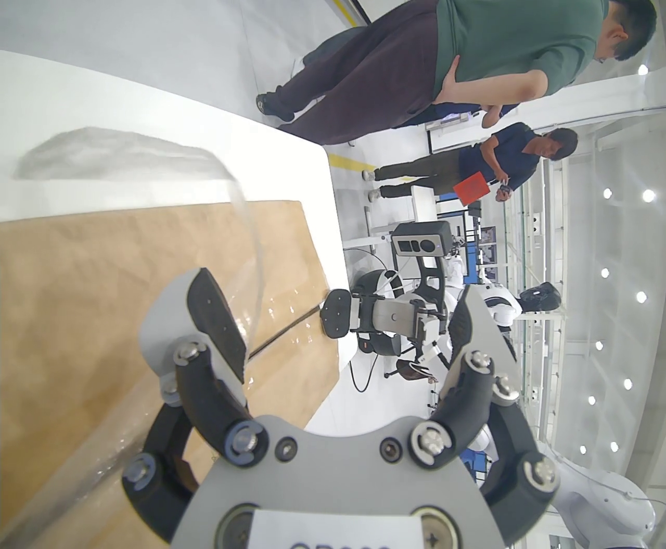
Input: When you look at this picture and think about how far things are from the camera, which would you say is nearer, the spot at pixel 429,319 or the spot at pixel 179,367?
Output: the spot at pixel 179,367
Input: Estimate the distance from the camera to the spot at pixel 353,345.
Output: 28.9 inches
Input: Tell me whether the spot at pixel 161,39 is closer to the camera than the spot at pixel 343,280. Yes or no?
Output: no
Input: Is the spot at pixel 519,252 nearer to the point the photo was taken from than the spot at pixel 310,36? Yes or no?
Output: no
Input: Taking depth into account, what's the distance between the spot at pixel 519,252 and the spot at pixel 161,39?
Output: 225.7 inches
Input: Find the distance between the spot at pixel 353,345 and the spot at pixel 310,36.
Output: 87.5 inches
